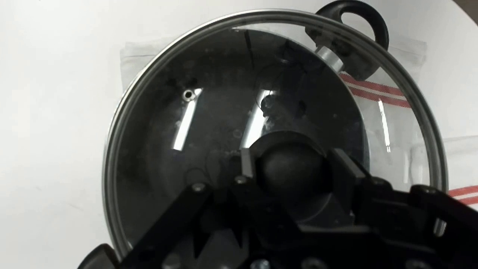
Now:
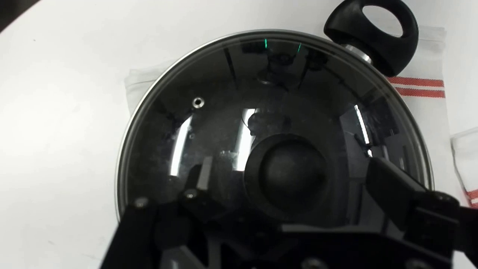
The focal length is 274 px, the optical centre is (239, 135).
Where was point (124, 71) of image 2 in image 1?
[120, 42]
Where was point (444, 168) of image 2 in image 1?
[400, 172]
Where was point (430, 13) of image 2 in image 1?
[418, 26]
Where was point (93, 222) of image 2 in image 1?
[77, 176]
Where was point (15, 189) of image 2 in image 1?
[10, 138]
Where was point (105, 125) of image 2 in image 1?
[97, 90]
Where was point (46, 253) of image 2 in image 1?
[33, 198]
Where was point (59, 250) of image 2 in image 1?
[45, 197]
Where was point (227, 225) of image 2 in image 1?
on the gripper
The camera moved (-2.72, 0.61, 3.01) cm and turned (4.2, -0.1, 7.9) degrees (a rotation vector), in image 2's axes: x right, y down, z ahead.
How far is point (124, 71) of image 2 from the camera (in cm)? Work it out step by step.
Same point in image 1: (120, 42)
Lens distortion: small
Corrected for the turn = (120, 42) rotated by (-4.2, 0.1, -7.9) degrees = (113, 81)
Disparity in x = 113 − 124 = -11 px
Pixels from centre = 113 − 239 = -126 px
Depth = (focal length × move right − pixels from centre × move ahead) / disparity = (274 × (-2.72) − (-126) × 3.01) / (-11) = (-745.28 − (-379.26)) / (-11) = -366.02 / (-11) = 33.3 cm
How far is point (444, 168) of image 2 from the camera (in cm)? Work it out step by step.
Same point in image 1: (400, 172)
Lens distortion: small
Corrected for the turn = (400, 172) rotated by (-4.2, 0.1, -7.9) degrees = (407, 170)
Disparity in x = 407 − 444 = -37 px
Pixels from centre = 407 − 239 = 168 px
Depth = (focal length × move right − pixels from centre × move ahead) / disparity = (274 × (-2.72) − 168 × 3.01) / (-37) = (-745.28 − 505.68) / (-37) = -1250.96 / (-37) = 33.8 cm
